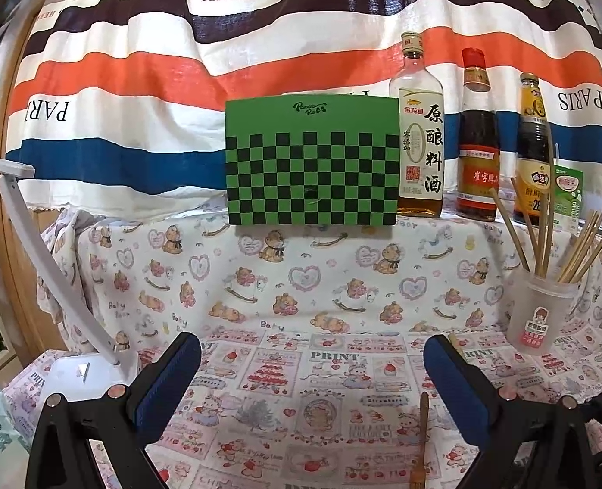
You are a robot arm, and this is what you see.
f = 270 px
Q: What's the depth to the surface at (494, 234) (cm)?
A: 26.9 centimeters.
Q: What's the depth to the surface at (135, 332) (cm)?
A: 34.8 centimeters.
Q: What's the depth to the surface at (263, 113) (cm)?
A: 23.4 centimeters.
